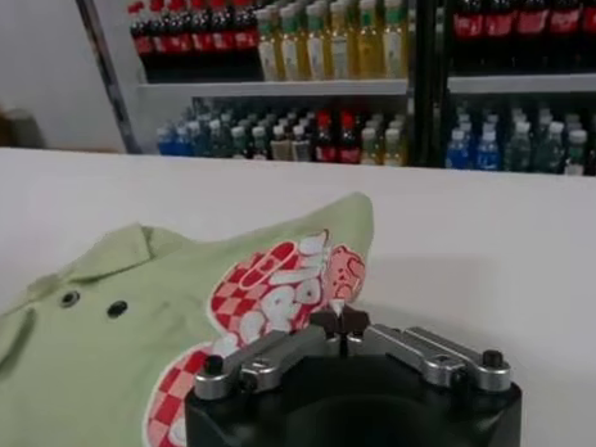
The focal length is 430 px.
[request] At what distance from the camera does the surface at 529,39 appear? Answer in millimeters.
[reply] About 995 millimeters.
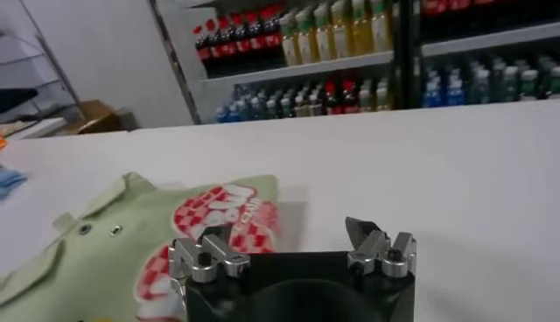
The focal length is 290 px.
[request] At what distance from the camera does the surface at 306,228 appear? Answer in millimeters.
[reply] About 321 millimeters.
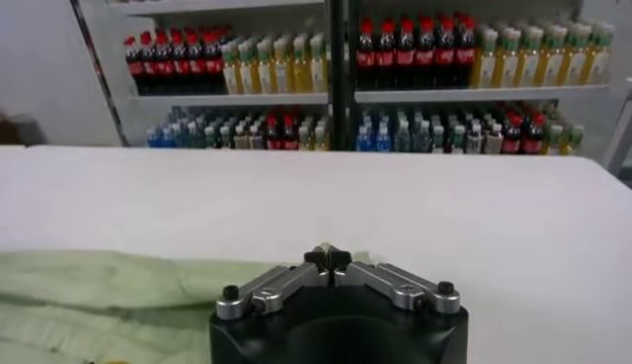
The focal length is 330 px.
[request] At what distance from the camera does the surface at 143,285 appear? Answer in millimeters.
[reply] About 380 millimeters.
